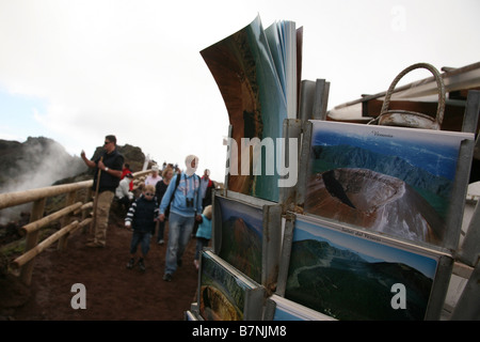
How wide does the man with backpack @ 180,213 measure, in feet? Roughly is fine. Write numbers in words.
Two feet.
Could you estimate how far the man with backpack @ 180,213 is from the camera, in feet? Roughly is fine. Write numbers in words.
Sixteen feet.
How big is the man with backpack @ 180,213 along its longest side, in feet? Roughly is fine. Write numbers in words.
Six feet.
